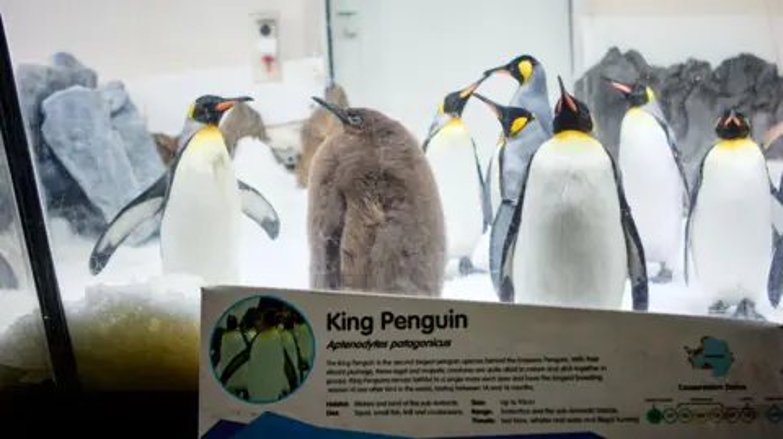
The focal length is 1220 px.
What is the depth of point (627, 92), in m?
4.39
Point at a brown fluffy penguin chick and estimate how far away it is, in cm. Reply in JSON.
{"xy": [374, 209], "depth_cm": 437.5}
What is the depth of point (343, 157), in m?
4.40
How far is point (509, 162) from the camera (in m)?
4.50
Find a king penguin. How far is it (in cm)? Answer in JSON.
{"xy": [573, 224], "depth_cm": 432.4}
